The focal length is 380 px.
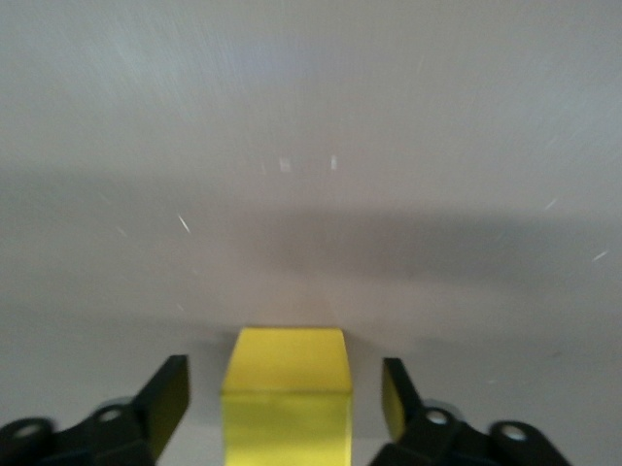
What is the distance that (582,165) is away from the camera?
0.550ft

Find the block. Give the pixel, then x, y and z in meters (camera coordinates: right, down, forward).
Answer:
(287,408), at (-0.010, 0.064, 0.138)

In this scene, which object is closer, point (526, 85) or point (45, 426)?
point (45, 426)

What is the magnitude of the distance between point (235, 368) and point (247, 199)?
7.4cm

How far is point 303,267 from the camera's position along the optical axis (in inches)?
7.15

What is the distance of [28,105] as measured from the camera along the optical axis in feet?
0.55

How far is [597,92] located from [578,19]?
3.1 cm

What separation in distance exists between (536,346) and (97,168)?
9.06 inches

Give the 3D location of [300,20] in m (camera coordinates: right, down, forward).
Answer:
(-0.005, -0.090, 0.158)

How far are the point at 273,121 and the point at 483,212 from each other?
0.10 metres

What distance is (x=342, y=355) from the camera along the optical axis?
6.47 inches

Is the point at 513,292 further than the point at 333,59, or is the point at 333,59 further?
the point at 513,292

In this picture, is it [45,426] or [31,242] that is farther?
[31,242]

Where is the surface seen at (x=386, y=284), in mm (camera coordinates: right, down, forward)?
(35, 24, 182)

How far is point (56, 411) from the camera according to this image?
20.3 centimetres

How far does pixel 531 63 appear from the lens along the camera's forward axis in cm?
15.9

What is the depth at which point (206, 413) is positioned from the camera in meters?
0.20

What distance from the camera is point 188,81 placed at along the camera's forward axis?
0.538 ft
